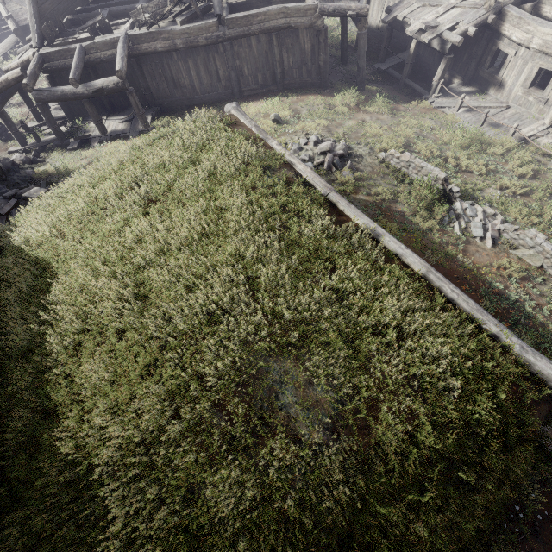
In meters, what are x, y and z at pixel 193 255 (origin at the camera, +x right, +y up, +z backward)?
(-1.19, 0.29, -3.98)

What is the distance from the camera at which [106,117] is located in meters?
15.5

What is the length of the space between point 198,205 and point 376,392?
3.67 meters

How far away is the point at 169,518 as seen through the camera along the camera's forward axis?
8.19ft

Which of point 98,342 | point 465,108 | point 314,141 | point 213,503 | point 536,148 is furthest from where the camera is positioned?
point 465,108

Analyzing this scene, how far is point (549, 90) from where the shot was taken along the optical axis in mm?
12211

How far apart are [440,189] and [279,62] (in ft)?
35.6

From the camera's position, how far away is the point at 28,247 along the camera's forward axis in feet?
15.0

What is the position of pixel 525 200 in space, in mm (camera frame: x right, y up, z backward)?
(9040, 2732, -9992)

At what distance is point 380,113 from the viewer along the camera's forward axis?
47.5 ft

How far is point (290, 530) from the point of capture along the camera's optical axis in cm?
255

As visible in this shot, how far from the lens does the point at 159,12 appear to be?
542 inches

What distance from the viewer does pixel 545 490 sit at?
4645 mm

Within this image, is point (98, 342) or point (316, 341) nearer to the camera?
point (316, 341)

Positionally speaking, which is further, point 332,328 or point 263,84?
point 263,84

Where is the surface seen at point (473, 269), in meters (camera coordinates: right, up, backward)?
(5.58, 0.18, -7.82)

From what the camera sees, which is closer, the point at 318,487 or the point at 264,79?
the point at 318,487

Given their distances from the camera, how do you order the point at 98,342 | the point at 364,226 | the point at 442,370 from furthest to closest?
1. the point at 364,226
2. the point at 98,342
3. the point at 442,370

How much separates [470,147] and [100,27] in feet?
60.9

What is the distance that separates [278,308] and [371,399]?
1.42m

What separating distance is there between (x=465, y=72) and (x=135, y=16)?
17.4 meters

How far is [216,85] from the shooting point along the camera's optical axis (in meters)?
15.1

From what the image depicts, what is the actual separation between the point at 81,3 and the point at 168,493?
88.3 ft
